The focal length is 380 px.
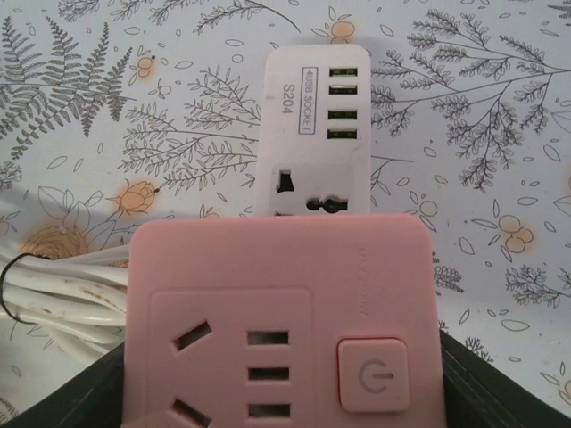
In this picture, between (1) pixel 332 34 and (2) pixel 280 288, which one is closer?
(2) pixel 280 288

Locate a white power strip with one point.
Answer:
[316, 116]

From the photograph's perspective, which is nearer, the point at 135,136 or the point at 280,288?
the point at 280,288

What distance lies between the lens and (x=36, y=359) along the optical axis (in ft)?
0.606

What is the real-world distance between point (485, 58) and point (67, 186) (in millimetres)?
236

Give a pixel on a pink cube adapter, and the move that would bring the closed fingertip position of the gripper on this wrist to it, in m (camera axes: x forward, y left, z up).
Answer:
(276, 312), offset (-0.025, 0.002, 0.017)

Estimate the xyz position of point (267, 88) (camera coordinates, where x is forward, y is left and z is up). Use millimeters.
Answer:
(177, 8, 58)

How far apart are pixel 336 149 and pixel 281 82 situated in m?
0.042

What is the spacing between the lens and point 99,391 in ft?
0.218

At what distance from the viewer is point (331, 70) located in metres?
0.177

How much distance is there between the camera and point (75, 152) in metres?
0.215

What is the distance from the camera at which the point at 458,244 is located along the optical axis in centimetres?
17.8

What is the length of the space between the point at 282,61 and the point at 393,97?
6.3 centimetres

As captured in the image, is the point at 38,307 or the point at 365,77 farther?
the point at 365,77

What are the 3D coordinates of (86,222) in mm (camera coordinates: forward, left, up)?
(202, 106, -5)

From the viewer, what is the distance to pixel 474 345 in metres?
0.166

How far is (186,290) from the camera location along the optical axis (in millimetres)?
72

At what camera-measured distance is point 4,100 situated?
0.231 meters

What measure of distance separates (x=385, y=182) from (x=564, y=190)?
8.2 centimetres
